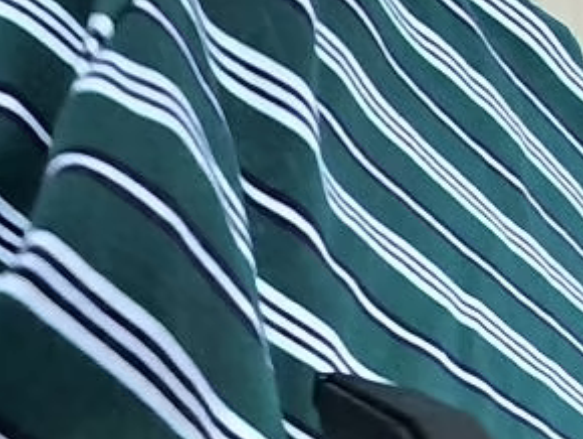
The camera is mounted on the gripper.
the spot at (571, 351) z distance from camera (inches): 8
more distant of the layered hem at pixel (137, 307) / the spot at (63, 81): spot at (63, 81)
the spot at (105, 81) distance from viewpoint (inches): 4
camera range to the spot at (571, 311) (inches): 9
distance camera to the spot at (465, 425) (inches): 3
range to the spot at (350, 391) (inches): 3
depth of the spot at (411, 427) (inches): 3
